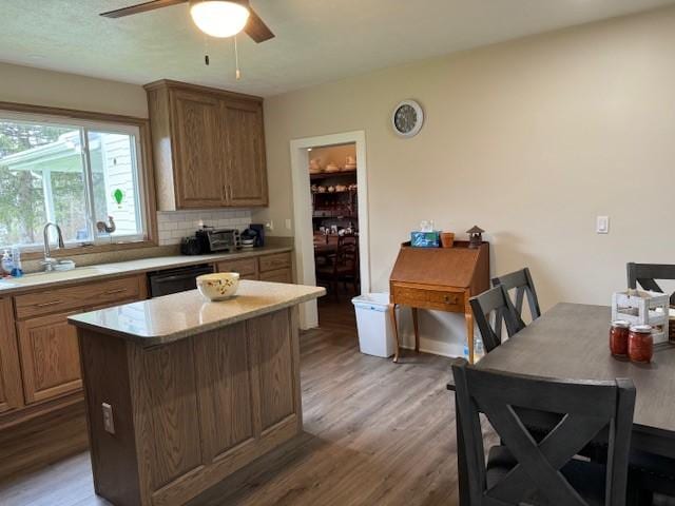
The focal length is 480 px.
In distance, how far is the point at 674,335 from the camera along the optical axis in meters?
1.78

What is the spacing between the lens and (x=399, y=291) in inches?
148

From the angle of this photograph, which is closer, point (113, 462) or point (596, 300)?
point (113, 462)

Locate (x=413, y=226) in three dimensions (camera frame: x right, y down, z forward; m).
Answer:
(0.65, -0.23, 4.07)

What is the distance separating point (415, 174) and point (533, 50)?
1244 millimetres

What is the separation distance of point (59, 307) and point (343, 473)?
2.23m

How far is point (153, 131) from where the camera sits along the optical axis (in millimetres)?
4336

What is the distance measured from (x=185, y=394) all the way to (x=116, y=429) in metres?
0.31

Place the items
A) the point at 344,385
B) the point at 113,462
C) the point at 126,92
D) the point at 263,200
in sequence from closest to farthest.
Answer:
the point at 113,462 → the point at 344,385 → the point at 126,92 → the point at 263,200

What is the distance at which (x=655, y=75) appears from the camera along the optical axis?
2.96 metres

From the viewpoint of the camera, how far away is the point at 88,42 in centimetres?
310

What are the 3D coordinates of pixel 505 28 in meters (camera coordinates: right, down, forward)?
(1.12, -1.49, 3.18)

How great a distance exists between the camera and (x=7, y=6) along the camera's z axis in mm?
2508

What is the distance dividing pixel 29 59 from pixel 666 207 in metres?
4.42

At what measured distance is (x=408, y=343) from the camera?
4250 mm

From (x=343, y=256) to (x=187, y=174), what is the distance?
2.76 meters

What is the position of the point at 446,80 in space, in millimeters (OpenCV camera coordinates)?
(861, -1360, 3762)

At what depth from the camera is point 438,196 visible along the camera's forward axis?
391cm

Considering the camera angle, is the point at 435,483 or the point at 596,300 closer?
the point at 435,483

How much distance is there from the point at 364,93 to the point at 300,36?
1168mm

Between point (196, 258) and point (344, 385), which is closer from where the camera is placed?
point (344, 385)

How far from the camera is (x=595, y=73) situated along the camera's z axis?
3150mm

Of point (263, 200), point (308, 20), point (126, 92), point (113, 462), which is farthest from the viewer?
point (263, 200)
